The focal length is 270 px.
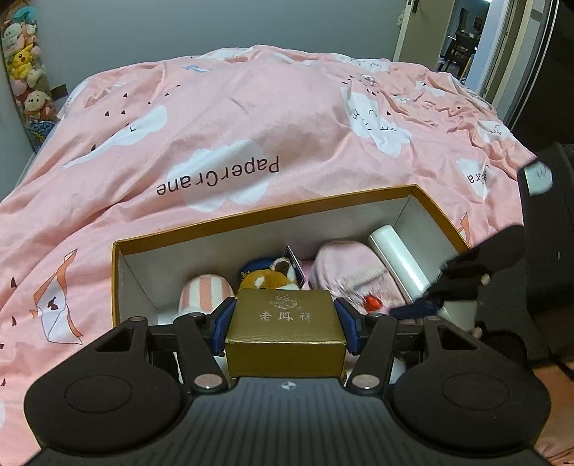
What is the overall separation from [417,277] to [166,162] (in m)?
0.348

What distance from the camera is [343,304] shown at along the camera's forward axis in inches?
5.32

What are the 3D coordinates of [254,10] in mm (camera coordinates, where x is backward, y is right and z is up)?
(-1196, -208, 1419)

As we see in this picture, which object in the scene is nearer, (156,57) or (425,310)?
(425,310)

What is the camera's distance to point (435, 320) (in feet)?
0.295

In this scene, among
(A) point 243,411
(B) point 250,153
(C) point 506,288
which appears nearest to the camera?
(A) point 243,411

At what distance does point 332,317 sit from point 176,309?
18.2 cm

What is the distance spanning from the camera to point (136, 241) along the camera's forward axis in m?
0.176

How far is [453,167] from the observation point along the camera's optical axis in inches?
17.03

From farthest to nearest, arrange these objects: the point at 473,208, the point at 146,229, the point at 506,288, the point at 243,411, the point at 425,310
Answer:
1. the point at 473,208
2. the point at 146,229
3. the point at 425,310
4. the point at 506,288
5. the point at 243,411

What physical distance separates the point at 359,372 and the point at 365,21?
2.020m

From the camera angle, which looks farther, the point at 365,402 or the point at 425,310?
the point at 425,310

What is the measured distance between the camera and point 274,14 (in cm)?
124.0

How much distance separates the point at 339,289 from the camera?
0.771ft

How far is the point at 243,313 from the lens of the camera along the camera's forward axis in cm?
13.4

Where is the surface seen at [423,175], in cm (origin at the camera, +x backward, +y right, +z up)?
(-44.3, 25.3, 11.8)

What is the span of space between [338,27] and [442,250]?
5.927 ft

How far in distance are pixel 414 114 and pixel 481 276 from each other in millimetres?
601

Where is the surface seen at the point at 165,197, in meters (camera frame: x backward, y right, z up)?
(-0.323, -0.160, 0.055)

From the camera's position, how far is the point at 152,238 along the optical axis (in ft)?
0.592

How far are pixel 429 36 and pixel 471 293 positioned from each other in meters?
2.292

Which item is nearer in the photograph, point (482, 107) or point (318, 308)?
point (318, 308)

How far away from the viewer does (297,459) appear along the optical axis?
35mm
